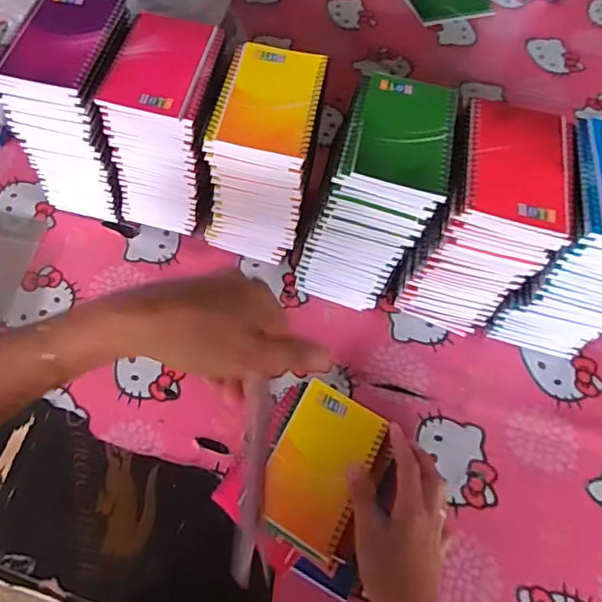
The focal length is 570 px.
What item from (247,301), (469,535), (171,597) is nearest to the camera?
(247,301)

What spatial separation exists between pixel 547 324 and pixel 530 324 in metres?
0.02

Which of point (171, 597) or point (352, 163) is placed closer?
point (352, 163)

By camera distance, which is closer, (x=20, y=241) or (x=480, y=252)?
(x=480, y=252)

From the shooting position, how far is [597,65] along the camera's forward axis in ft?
3.04

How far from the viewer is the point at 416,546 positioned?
509mm

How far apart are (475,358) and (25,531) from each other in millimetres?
489

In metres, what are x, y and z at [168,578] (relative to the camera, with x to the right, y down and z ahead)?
(-0.124, 0.243, 0.545)

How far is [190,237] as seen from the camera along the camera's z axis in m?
0.67

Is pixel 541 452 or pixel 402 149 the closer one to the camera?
pixel 402 149

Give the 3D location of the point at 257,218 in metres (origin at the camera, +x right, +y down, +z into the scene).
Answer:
(-0.049, -0.091, 0.599)

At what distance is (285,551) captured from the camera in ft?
1.78

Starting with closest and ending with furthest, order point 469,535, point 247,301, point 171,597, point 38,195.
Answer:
point 247,301 → point 171,597 → point 469,535 → point 38,195

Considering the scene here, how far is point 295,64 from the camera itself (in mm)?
529

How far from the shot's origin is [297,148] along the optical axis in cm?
49.0

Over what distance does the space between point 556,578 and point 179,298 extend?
465 mm

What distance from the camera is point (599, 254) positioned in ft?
1.73

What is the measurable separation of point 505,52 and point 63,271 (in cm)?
75.2

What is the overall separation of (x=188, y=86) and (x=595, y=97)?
68.1cm

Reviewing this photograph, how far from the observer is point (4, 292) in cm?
61.7

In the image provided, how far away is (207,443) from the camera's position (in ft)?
1.92

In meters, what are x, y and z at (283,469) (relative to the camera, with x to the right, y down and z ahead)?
(-0.021, 0.147, 0.548)

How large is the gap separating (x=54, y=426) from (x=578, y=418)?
1.766ft
